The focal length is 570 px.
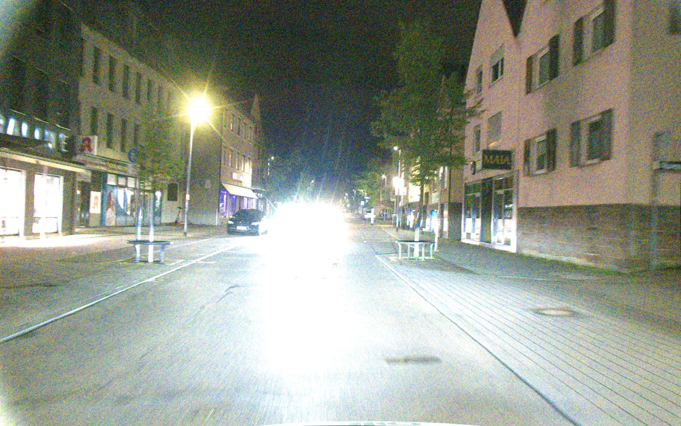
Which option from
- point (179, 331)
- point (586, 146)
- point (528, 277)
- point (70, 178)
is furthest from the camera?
point (70, 178)

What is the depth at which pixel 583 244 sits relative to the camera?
1612cm

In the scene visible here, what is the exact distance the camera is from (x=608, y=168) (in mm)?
14968

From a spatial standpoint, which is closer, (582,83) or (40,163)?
(582,83)

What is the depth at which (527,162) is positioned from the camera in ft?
68.6

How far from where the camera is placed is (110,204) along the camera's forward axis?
106ft

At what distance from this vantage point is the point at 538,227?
19.5 m

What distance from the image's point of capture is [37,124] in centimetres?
2195

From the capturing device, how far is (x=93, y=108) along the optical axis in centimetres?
2956

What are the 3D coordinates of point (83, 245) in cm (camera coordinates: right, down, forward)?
(-957, 123, 2086)

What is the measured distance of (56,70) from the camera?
75.9ft

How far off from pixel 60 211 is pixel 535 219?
18.9 meters

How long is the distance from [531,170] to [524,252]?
9.33ft

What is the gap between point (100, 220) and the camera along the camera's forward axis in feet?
103

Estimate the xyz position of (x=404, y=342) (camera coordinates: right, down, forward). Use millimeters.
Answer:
(721, 1559, 7039)

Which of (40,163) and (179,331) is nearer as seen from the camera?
(179,331)

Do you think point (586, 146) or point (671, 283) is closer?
point (671, 283)

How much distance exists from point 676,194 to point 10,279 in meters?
15.1

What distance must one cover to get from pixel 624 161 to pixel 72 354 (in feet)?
42.5

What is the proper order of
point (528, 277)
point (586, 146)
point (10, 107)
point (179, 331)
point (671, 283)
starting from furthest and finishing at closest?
1. point (10, 107)
2. point (586, 146)
3. point (528, 277)
4. point (671, 283)
5. point (179, 331)

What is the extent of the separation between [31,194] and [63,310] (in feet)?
50.5

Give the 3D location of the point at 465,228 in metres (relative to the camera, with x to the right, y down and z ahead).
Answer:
(6.23, 0.97, 29.97)

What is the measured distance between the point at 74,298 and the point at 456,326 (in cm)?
627
